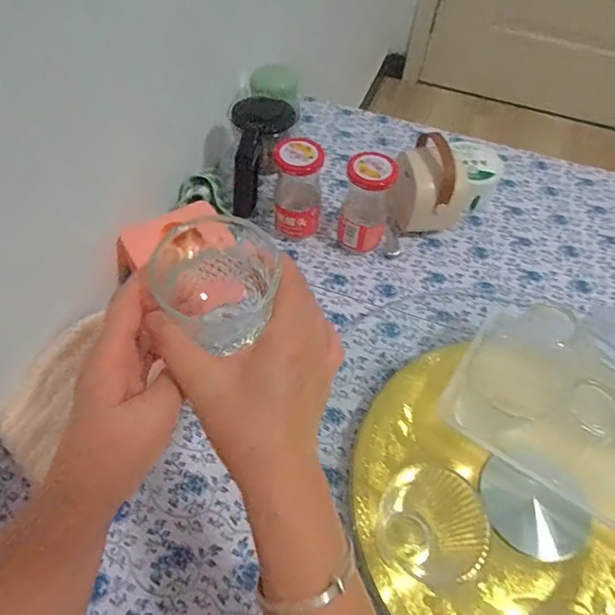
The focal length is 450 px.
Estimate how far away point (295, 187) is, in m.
0.533
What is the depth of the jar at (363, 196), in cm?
55.5
